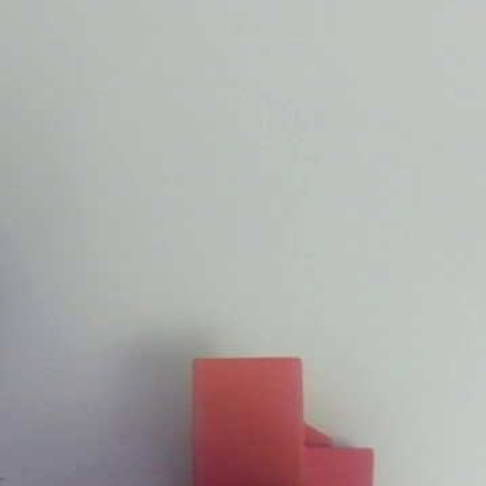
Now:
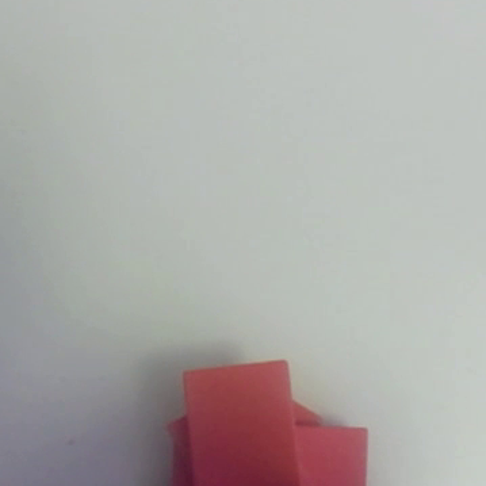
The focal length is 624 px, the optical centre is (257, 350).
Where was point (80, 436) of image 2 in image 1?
[111, 457]
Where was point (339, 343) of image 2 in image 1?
[346, 371]
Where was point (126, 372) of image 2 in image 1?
[153, 399]
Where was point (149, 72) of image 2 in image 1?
[170, 120]
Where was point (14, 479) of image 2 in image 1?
out of view
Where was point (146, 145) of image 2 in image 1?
[169, 190]
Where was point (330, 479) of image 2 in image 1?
out of view
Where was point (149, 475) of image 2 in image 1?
out of view
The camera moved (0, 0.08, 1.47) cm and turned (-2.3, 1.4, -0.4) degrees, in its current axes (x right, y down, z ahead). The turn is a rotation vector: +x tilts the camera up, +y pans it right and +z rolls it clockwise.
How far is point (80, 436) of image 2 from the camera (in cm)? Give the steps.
Match in image 1: (111, 457)
Lens distortion: too large to triangulate
Depth ≈ 14.5 cm
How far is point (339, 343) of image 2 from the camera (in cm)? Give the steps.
Match in image 1: (346, 371)
Lens distortion: small
Corrected for the turn = (346, 371) rotated by (2.3, -1.4, 0.4) degrees = (330, 346)
Shift in x = 330 - 339 = -9 px, too small to triangulate
Depth ≈ 14.7 cm
